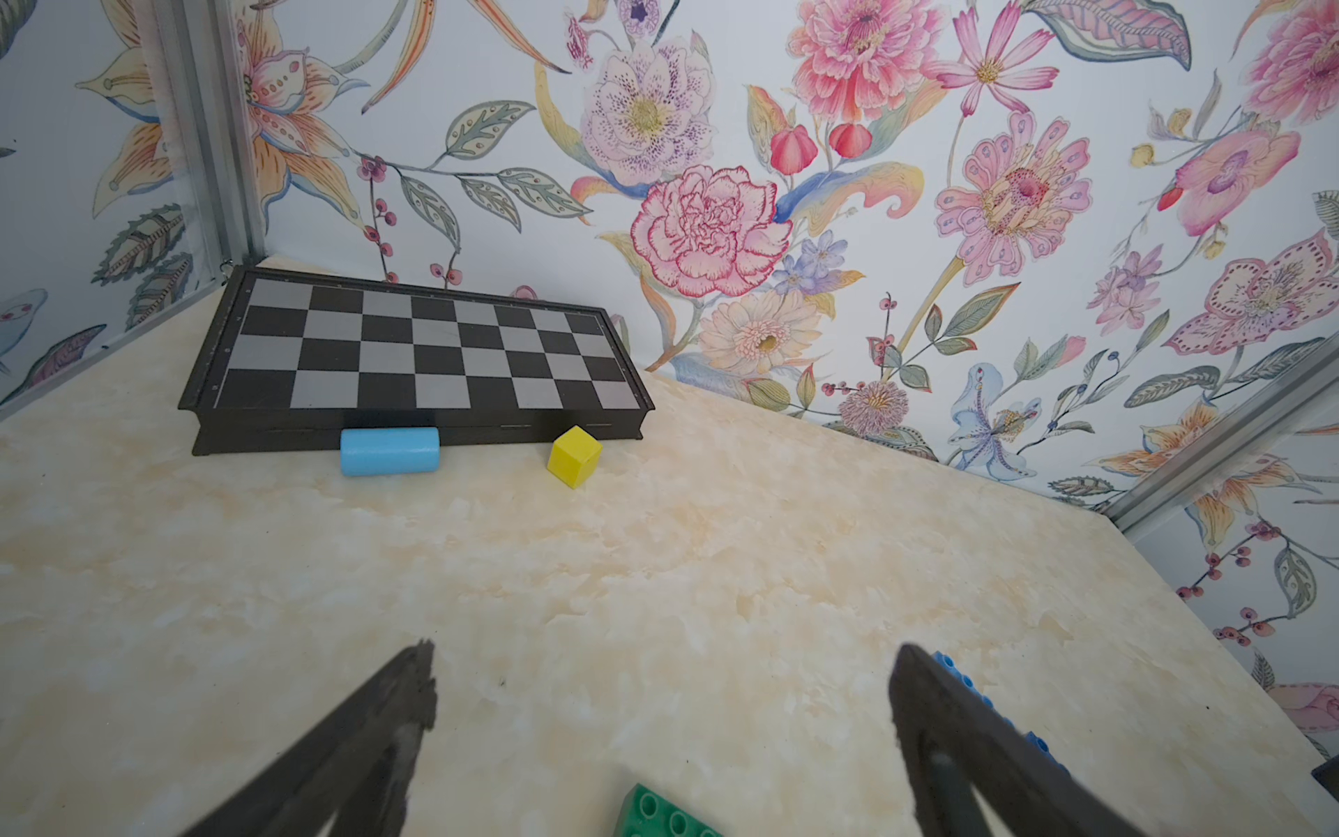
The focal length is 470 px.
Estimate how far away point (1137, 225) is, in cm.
48.1
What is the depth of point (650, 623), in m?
0.31
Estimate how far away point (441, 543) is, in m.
0.30
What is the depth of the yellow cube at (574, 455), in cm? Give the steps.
True span ≈ 4.0 cm
Edge pixels: (557, 478), (590, 436)
Span in the image = √((590 - 557)² + (478 - 436)²) = 53 px
Distance = focal length × true span / span in the image = 470 × 4.0 / 53 = 35.5 cm
